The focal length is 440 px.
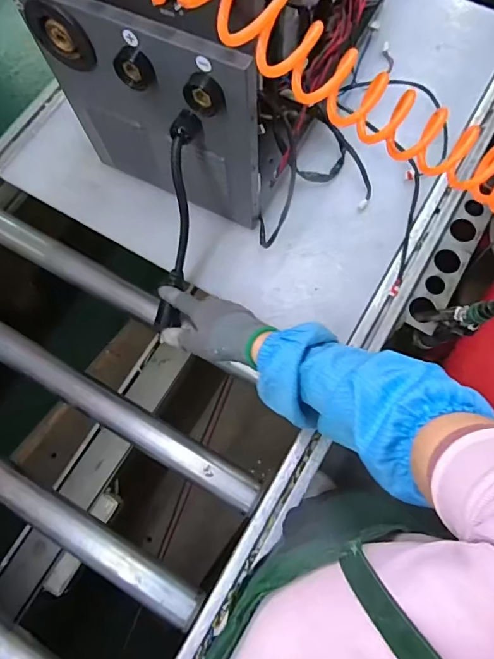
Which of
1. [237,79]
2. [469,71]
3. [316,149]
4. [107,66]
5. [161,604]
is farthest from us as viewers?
[469,71]

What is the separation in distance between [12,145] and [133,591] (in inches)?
27.56

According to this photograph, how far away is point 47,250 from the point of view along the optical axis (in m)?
0.697

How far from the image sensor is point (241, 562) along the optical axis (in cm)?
53.2

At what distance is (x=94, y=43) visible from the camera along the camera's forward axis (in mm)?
457

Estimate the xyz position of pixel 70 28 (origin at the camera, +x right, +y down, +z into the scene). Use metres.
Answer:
(-0.179, -0.304, 0.451)

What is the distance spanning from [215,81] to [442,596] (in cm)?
44.1

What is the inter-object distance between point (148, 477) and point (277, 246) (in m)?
0.635

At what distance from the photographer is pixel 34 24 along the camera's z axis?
0.469 m

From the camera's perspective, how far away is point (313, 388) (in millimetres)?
433

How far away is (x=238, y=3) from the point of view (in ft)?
1.194

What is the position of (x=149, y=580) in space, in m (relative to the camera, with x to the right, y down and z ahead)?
(-0.119, 0.305, 0.540)

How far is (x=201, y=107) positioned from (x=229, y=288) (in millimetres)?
255

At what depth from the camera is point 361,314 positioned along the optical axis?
2.042ft

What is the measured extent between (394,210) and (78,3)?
1.540ft

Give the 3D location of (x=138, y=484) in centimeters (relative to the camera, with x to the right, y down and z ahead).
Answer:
(-24.3, 34.7, 99.7)

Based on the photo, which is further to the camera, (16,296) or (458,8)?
(16,296)

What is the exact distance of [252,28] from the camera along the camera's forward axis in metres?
0.360

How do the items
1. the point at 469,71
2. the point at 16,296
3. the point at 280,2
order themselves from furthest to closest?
the point at 16,296 > the point at 469,71 > the point at 280,2

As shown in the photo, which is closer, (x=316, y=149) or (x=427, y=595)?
(x=427, y=595)

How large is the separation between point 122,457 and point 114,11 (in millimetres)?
661

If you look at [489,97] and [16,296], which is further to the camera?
[16,296]

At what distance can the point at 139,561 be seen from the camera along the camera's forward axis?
55.1 centimetres
